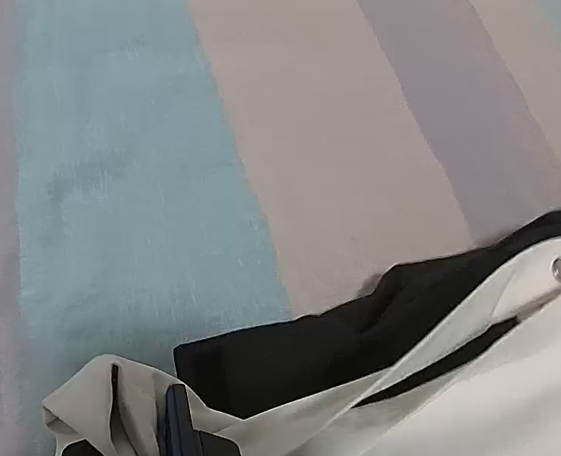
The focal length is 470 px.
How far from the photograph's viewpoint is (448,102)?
36.0cm

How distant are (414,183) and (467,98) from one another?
0.409ft

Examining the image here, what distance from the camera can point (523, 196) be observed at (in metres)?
0.322

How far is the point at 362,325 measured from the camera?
0.237 m

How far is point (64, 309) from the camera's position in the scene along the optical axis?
0.739 ft

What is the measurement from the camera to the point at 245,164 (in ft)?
0.959

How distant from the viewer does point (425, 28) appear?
39.9 centimetres

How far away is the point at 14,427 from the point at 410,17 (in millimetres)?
448

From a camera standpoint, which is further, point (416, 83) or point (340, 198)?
point (416, 83)

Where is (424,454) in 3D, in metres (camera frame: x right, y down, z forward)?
(0.056, 0.076, 0.148)

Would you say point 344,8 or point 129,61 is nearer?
point 129,61

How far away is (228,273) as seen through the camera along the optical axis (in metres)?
0.252

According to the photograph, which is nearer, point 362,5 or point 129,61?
point 129,61

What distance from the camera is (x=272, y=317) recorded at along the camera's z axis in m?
0.241

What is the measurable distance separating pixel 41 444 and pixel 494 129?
15.27 inches

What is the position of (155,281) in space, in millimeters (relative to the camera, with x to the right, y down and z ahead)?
(-67, 28, 243)

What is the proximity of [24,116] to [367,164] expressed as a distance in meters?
0.233

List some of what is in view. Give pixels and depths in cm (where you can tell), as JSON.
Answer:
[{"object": "metal snap", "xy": [559, 268]}, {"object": "striped bed sheet", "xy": [121, 135], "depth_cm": 28.7}]
